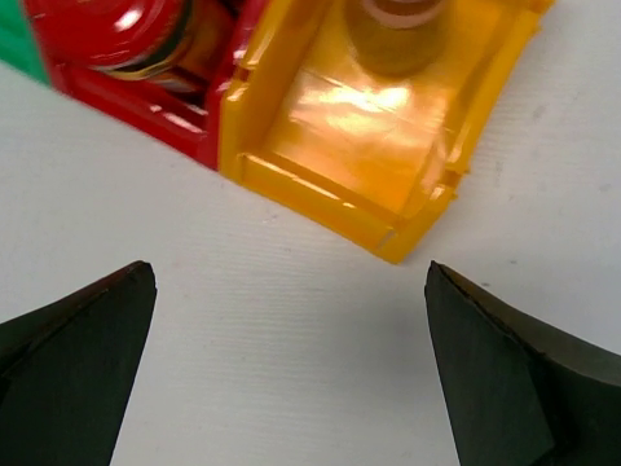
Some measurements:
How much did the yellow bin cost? I can't tell from a photo.
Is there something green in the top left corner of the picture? Yes, a bit of a green object shows in the top left corner.
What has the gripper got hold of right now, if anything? Nothing, it's empty.
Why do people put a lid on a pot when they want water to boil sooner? It keeps the heat in.
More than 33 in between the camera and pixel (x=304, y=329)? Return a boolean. False
